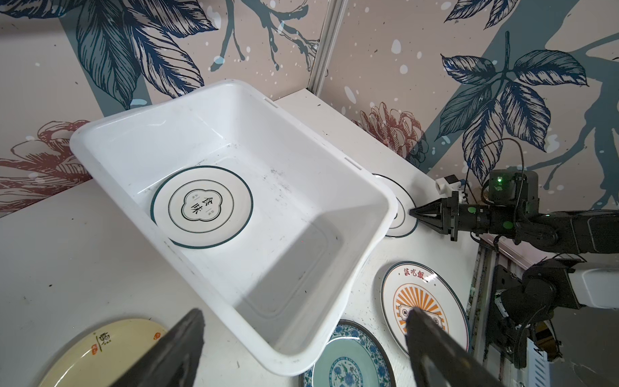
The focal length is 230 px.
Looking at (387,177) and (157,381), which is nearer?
(157,381)

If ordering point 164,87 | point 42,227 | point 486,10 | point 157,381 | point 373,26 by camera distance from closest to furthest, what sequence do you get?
1. point 157,381
2. point 42,227
3. point 164,87
4. point 486,10
5. point 373,26

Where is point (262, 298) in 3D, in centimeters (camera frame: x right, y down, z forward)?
(-8.0, 16.4, 38.6)

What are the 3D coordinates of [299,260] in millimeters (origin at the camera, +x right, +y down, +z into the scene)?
(-21, 120, 442)

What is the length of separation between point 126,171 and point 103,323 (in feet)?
0.730

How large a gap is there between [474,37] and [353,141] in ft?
1.202

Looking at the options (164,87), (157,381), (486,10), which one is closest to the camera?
(157,381)

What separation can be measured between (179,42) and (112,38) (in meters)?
0.111

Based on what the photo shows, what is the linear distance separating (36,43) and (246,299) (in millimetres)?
447

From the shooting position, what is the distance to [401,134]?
2.546 feet

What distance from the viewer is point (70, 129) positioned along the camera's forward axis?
0.372 meters

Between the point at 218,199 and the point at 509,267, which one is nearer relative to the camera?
the point at 218,199

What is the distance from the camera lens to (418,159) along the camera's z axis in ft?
2.575

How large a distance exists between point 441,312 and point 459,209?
205 millimetres

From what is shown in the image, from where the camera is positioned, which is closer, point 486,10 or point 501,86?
point 486,10

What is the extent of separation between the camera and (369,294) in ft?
1.461

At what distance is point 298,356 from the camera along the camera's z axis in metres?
0.228

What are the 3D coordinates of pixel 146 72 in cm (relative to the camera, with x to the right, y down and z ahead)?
(-30.7, -21.2, 41.4)

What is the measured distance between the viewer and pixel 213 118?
485 millimetres

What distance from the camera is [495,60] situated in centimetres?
53.9

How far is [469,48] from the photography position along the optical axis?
1.826 feet

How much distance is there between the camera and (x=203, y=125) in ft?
1.552

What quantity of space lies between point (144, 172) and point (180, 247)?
0.509 feet
